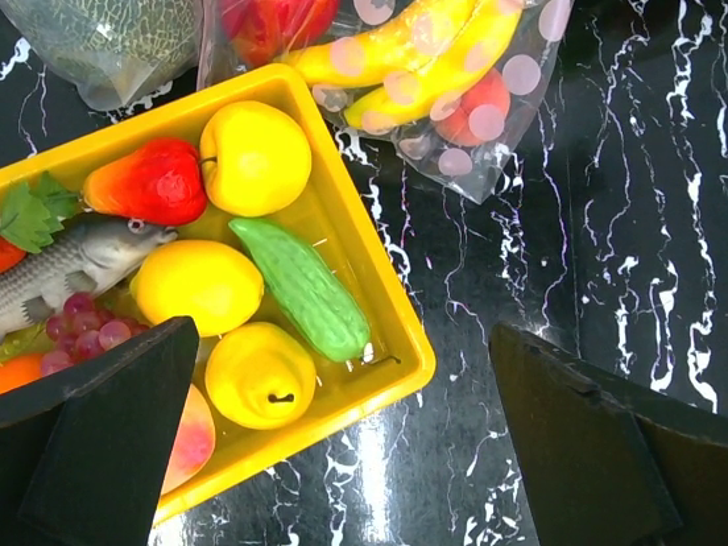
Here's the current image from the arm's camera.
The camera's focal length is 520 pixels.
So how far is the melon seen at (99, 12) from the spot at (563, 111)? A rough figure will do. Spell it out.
Thirty-seven centimetres.
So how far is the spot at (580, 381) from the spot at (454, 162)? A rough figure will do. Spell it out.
Thirty-two centimetres.
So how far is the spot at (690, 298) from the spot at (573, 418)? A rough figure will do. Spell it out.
Forty-five centimetres.
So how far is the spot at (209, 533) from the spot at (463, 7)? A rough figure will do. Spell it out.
Forty centimetres.
